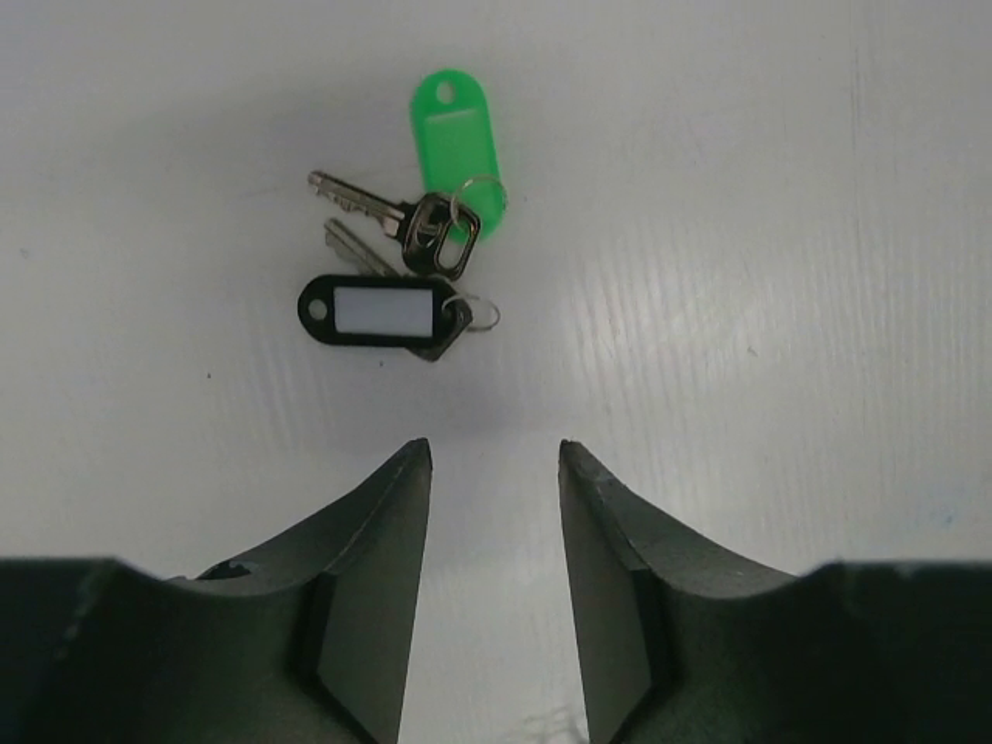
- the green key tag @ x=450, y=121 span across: 2 cm
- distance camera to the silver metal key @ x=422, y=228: 18 cm
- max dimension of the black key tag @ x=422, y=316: 5 cm
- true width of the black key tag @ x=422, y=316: 2 cm
